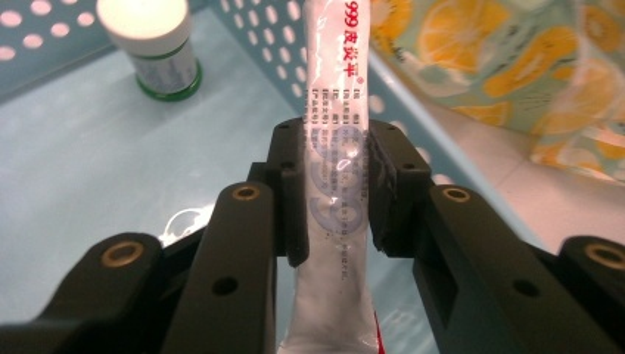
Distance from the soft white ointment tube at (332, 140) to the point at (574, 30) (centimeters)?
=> Around 13.5 centimeters, point to point.
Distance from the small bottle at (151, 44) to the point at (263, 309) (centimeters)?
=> Around 15.3 centimeters, point to point.
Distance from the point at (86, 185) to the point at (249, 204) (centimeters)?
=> Around 15.6 centimeters, point to point.
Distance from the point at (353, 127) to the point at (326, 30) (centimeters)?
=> Around 2.8 centimeters, point to point.
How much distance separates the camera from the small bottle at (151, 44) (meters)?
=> Approximately 0.154 meters.
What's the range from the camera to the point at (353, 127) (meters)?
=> 0.090 meters or so.
